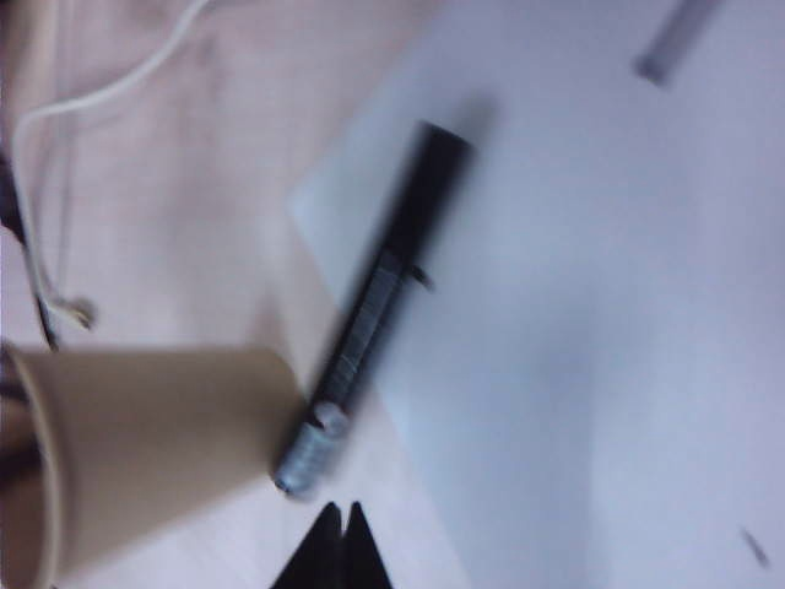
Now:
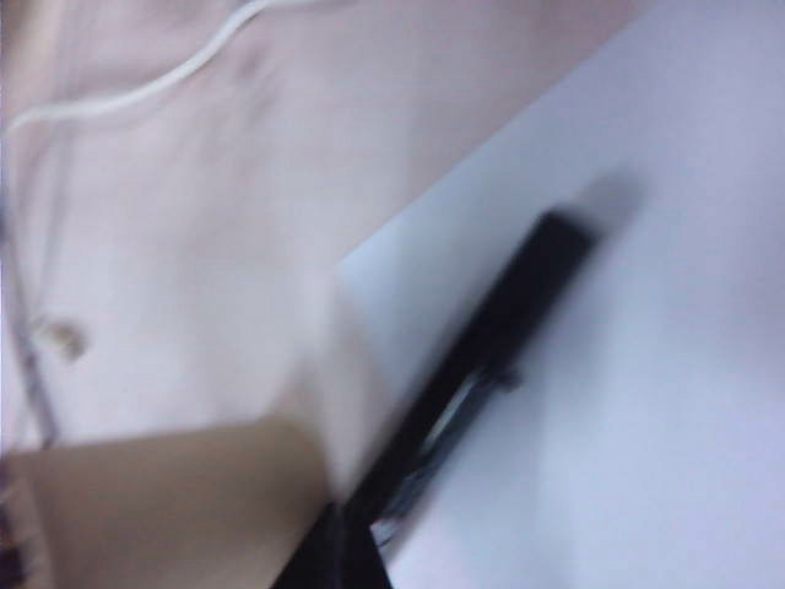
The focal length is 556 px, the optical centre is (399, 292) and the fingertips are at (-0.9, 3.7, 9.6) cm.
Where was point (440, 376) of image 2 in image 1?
[366, 277]
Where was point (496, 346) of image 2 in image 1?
[405, 246]
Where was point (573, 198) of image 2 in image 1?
[447, 118]
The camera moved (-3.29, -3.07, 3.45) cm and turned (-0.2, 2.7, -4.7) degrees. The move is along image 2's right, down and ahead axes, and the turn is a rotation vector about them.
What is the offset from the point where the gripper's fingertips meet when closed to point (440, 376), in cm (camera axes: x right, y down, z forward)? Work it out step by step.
Same point in image 1: (366, 277)
Lens distortion: small
Without the rotation = (366, 277) rotated by (0.2, -2.7, 4.7) degrees = (341, 271)
Parallax in y = 271 - 376 = -105 px
Pixels from centre = 271 - 292 = -21 px
Depth = (focal length × move down - pixels from centre × move ahead) / parallax = (556 × (-3.07) - (-21) × 3.45) / (-105) = (-1706.92 - (-72.45)) / (-105) = -1634.47 / (-105) = 15.6 cm
Right of the camera = (x - centre x) × depth / focal length = (440 - 399) × 15.6 / 556 = 1.2 cm
Down from the camera = (y - centre y) × depth / focal length = (376 - 292) × 15.6 / 556 = 2.4 cm
Offset = (right, down, depth) - fingertips = (1.2, 2.4, 15.6) - (-0.9, 3.7, 9.6) = (2.1, -1.3, 6.0) cm
Between the fingers? no
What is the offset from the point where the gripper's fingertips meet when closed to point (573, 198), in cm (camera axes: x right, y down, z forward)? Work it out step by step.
Same point in image 1: (447, 118)
Lens distortion: small
Without the rotation = (447, 118) rotated by (0.2, -2.7, 4.7) degrees = (435, 120)
Parallax in x = 435 - 573 = -138 px
Pixels from centre = 435 - 399 = 36 px
Depth = (focal length × move right - pixels from centre × move ahead) / parallax = (556 × (-3.29) - 36 × 3.45) / (-138) = (-1829.24 - 124.2) / (-138) = -1953.44 / (-138) = 14.2 cm
Right of the camera = (x - centre x) × depth / focal length = (573 - 399) × 14.2 / 556 = 4.4 cm
Down from the camera = (y - centre y) × depth / focal length = (198 - 292) × 14.2 / 556 = -2.4 cm
Offset = (right, down, depth) - fingertips = (4.4, -2.4, 14.2) - (-0.9, 3.7, 9.6) = (5.3, -6.1, 4.6) cm
Between the fingers? no
